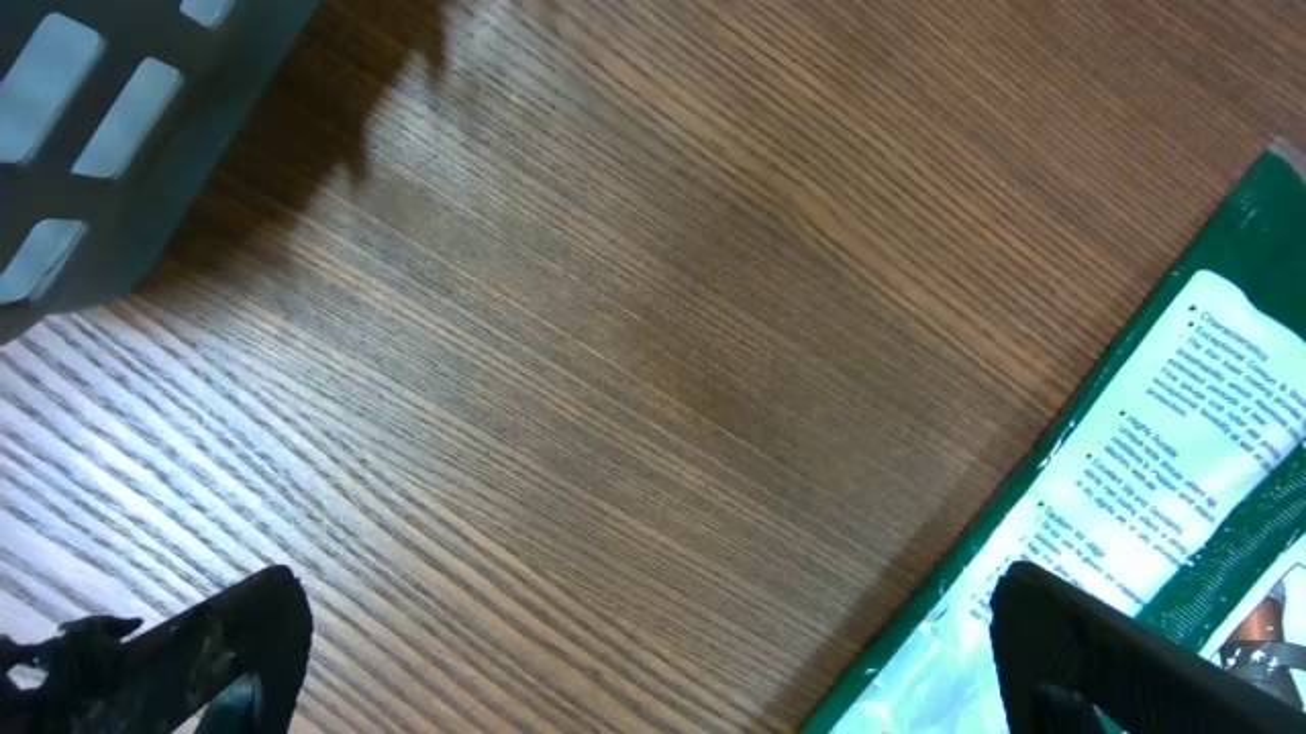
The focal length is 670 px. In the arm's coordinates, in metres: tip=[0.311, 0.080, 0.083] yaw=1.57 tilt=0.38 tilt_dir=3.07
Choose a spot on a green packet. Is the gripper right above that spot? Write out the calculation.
Green packet: at (1149, 502)
Where the gripper would land: (643, 462)
Gap right in the picture ≈ 0.141 m
Gap up in the picture ≈ -0.009 m
Picture right, in the arm's axes = (cos(yaw), sin(yaw)) = (cos(1.57), sin(1.57)) = (0.001, 1.000)
Picture up, in the arm's axes = (-sin(yaw), cos(yaw)) = (-1.000, 0.001)
Move = gap right · picture right + gap up · picture up = 0.141 · (0.001, 1.000) + (-0.009) · (-1.000, 0.001) = (0.009, 0.141) m
New position = tip + move = (0.311, 0.080) + (0.009, 0.141) = (0.320, 0.221) m
Length of the move = √(0.009² + 0.141²) = 0.141 m
Lined up (within 0.02 m)? 0.141 ≥ 0.02, so no
